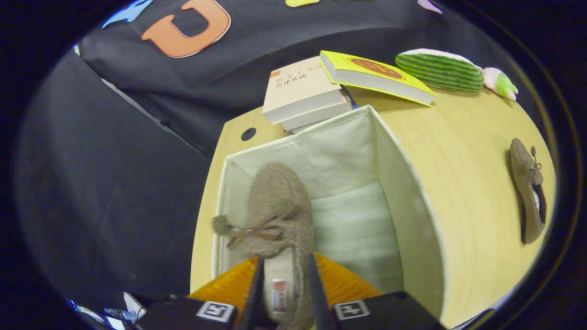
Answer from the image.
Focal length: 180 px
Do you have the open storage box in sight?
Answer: yes
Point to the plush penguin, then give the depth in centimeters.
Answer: I can't tell, because I don't see any plush penguin.
